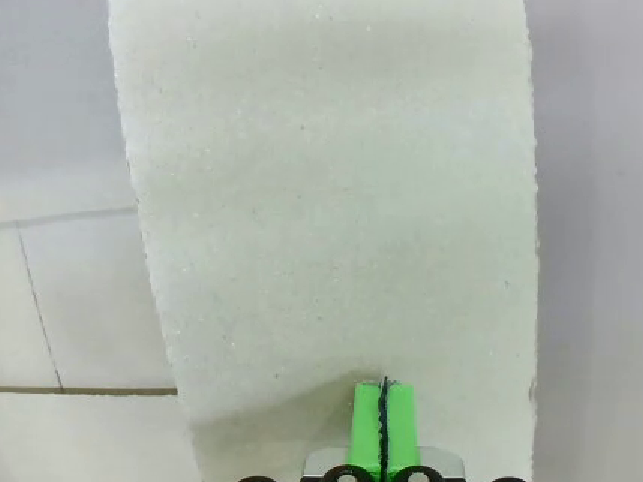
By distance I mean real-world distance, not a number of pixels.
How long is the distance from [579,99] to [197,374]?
0.18m

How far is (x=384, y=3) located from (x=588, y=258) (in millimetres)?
157

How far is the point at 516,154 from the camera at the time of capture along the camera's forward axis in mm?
124

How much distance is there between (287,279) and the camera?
0.438 feet

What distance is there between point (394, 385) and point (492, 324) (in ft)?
0.10

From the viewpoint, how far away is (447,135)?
124mm

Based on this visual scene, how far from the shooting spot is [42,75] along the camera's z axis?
229 millimetres

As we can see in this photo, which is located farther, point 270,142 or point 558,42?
point 558,42

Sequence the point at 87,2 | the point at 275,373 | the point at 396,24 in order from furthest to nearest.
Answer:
the point at 87,2
the point at 275,373
the point at 396,24

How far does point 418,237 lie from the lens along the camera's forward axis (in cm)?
12.8

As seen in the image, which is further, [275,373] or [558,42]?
[558,42]

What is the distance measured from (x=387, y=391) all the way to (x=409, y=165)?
55mm

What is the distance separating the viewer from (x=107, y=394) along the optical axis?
0.27 meters

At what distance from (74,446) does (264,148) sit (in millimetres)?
245

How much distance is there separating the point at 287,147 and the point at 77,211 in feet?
0.52

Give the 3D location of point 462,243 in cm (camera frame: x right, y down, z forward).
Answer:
(3.4, 0.0, 12.7)

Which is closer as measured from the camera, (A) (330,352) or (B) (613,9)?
(A) (330,352)

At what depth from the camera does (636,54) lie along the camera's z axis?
19.5 centimetres

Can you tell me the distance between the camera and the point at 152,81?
0.407ft

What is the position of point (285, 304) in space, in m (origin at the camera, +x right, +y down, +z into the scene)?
(-0.009, 0.016, 0.135)

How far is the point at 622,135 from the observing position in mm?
204

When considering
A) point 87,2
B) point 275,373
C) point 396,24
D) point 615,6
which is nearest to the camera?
point 396,24

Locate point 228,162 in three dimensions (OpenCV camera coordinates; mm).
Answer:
(-22, -19, 128)
